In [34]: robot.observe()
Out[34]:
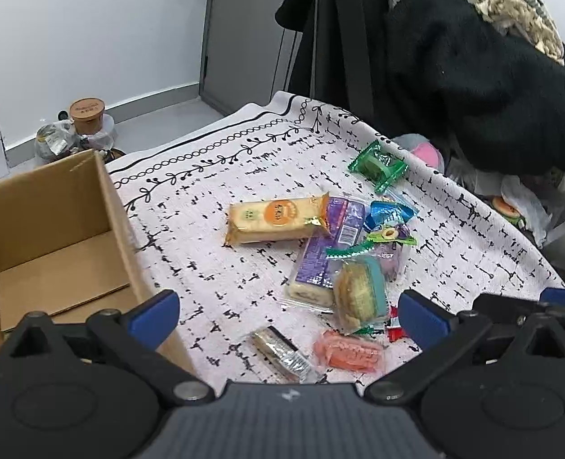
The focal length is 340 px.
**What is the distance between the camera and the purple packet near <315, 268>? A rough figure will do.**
29 centimeters.

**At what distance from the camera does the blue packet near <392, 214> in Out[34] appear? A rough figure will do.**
32 centimeters.

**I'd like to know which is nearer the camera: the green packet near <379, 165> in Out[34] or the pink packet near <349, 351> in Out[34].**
The pink packet.

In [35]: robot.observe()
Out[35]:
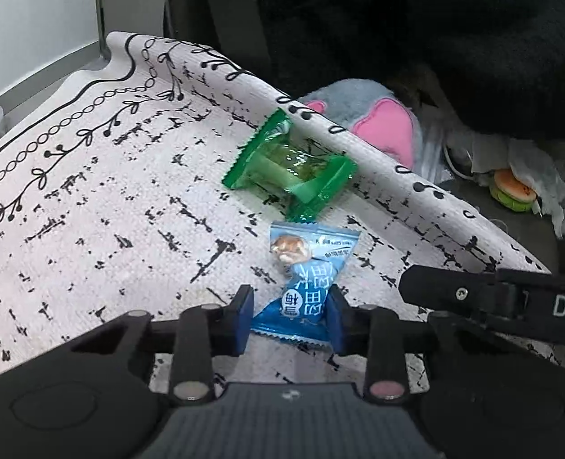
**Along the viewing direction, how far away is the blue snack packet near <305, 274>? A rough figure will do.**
14 centimeters.

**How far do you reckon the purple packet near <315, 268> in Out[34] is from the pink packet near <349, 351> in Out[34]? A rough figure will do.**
8 centimeters.

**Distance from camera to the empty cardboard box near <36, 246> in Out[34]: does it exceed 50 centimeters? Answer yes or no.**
No.

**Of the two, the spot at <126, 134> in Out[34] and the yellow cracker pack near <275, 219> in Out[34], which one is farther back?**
The spot at <126, 134> in Out[34].

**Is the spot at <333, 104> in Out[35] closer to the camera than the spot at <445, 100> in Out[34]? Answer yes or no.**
Yes.

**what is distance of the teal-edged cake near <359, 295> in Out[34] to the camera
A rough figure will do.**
26 centimeters.

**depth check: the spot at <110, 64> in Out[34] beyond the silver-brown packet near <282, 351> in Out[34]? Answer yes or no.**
Yes.

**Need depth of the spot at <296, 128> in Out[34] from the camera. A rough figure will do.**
46 centimeters.

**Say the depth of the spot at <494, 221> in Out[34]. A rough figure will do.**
33 centimeters.

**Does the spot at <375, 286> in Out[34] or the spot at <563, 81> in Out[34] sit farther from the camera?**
The spot at <563, 81> in Out[34].

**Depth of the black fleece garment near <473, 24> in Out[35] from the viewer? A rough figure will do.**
16 centimeters.

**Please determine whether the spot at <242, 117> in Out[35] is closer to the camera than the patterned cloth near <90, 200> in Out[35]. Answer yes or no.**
No.

